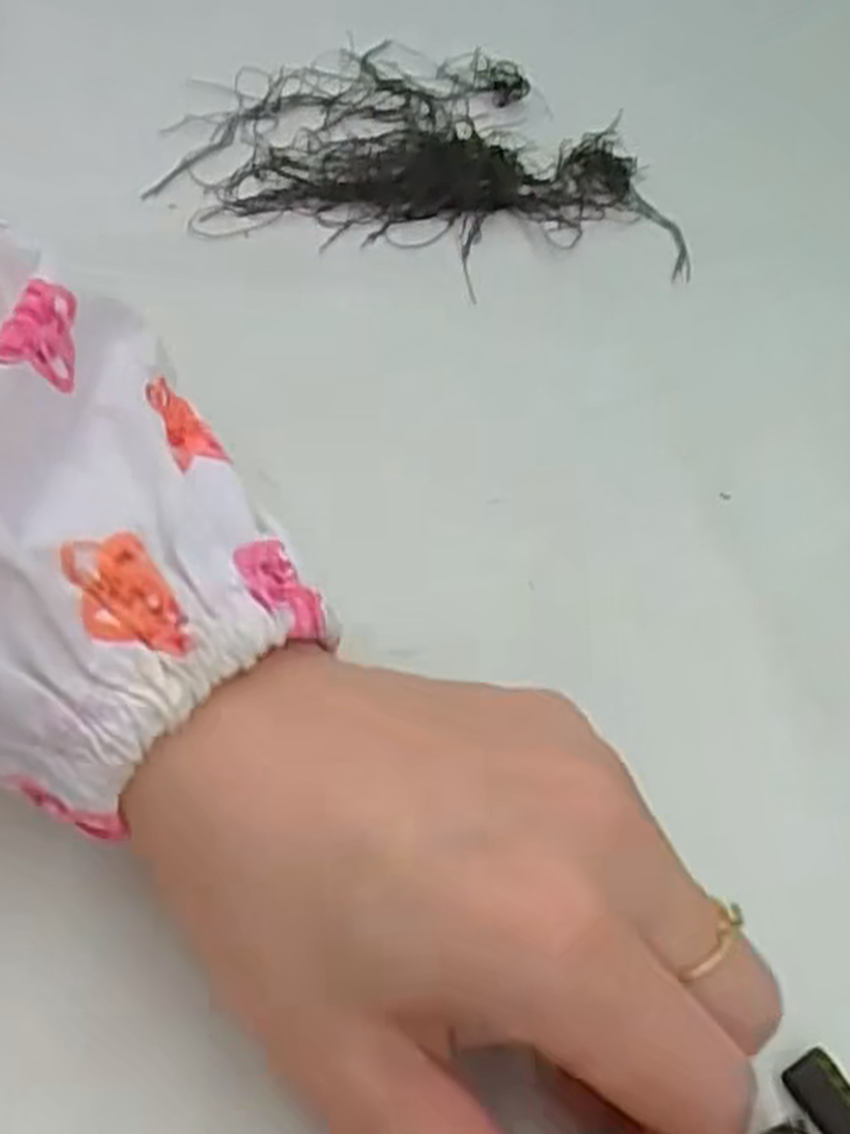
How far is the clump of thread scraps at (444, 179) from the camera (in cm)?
39.8
